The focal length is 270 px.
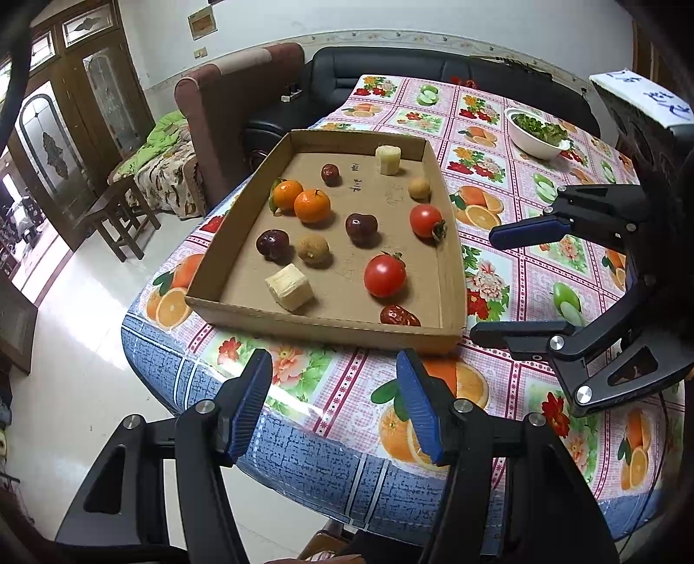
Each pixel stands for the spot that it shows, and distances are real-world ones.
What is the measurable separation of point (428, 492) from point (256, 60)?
1.74 meters

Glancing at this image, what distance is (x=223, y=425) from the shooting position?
68 millimetres

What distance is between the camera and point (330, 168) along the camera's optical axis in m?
0.30

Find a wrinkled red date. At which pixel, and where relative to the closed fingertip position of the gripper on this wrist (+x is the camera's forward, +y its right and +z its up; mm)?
[398,316], offset (57, 47, 12)

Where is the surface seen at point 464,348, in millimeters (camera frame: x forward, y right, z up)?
(188, 102, -50)

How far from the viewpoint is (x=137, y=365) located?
0.20 metres

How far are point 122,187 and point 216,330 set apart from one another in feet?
5.88

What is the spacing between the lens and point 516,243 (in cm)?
14.8

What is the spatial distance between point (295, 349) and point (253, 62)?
1.58 meters

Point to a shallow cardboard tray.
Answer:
(303, 317)

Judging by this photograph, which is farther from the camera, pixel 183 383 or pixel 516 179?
pixel 516 179

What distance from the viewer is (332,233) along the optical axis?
0.862 ft

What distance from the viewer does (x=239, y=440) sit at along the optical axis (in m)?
0.07

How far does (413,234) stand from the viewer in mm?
257

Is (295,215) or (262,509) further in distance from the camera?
(262,509)

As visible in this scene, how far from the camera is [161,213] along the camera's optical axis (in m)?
1.75

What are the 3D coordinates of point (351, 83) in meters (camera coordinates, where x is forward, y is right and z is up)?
(1.272, 0.108, 1.203)

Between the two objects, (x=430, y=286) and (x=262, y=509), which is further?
(x=262, y=509)

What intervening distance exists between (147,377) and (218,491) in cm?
21.8
